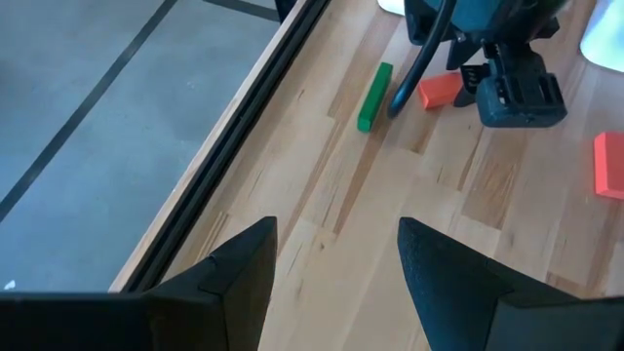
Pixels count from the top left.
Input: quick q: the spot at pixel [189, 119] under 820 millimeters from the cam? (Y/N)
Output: N
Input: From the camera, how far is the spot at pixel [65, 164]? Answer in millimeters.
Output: About 1470 millimeters
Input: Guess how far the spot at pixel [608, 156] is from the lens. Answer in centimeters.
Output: About 29.1 centimeters
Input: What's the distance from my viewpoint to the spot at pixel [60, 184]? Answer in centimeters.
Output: About 143.2 centimeters
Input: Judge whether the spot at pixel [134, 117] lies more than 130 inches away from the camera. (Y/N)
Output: N
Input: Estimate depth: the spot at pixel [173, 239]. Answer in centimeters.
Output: About 31.9 centimeters
